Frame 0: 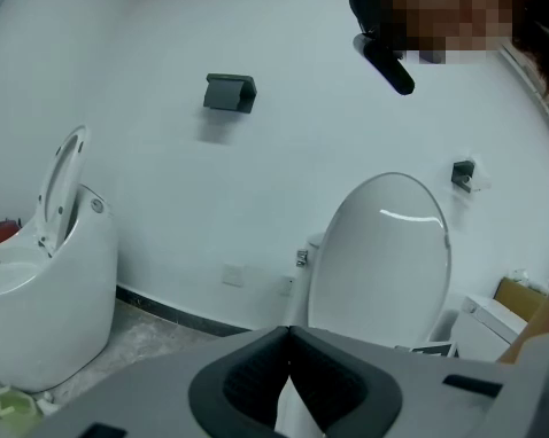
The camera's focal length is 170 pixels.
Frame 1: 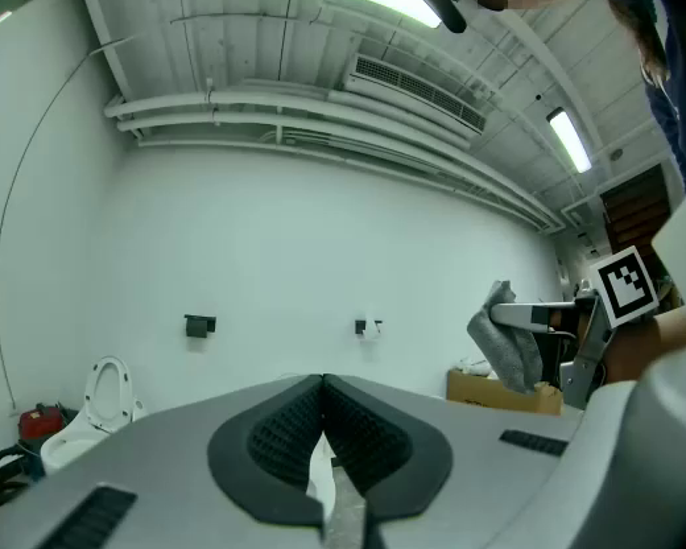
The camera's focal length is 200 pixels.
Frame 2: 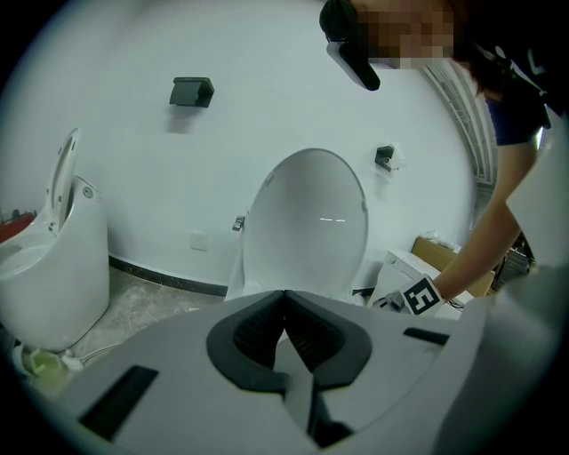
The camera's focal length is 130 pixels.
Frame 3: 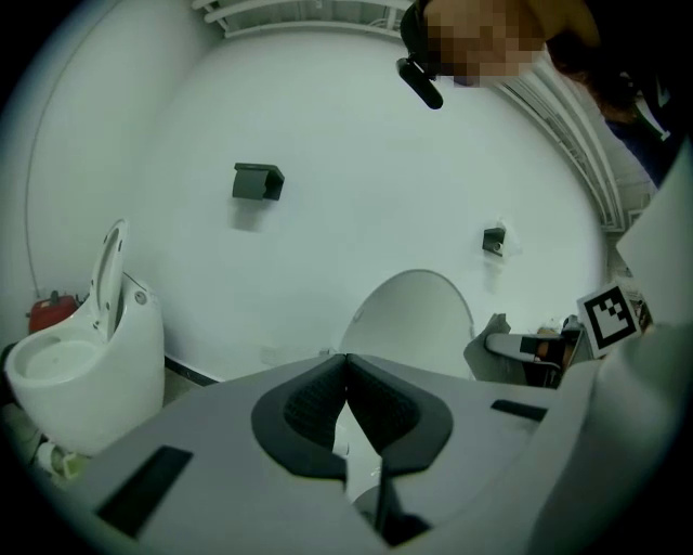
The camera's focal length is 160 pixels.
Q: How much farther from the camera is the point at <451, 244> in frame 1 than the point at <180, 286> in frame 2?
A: 146.8 centimeters
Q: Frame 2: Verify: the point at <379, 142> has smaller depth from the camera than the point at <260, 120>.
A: No
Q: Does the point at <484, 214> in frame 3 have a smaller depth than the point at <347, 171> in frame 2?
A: No
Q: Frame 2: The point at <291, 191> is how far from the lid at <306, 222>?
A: 9.4 centimeters
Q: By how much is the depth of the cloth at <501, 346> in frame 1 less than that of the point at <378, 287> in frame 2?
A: 66.7 centimeters
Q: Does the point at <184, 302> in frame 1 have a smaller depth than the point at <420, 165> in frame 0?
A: No
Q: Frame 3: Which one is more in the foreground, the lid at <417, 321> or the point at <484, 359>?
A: The point at <484, 359>
